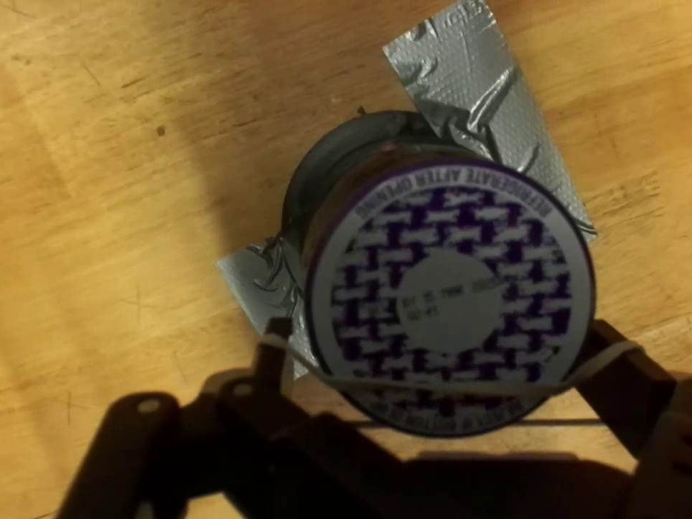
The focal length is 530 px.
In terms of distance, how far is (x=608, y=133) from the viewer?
24.2cm

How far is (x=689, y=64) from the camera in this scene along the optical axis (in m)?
0.235

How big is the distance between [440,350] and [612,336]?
0.048 m

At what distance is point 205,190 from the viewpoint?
0.811 ft

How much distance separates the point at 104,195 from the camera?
24.8 centimetres

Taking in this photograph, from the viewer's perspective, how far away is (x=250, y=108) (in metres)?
0.239

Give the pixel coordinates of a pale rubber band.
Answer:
(448, 388)

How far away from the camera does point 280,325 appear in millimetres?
153

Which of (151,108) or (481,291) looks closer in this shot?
(481,291)

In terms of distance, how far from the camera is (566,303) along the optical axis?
13.5 centimetres

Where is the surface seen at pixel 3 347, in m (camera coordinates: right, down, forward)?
(-0.174, 0.045, 0.265)

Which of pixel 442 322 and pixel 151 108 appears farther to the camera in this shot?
pixel 151 108

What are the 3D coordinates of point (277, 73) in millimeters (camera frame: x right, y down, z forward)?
(-31, -83, 236)

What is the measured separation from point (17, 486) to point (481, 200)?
0.294 m

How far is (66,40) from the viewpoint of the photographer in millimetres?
233

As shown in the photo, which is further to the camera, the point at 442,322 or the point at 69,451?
the point at 69,451

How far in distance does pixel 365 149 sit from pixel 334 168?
0.016 m

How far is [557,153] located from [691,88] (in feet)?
0.208
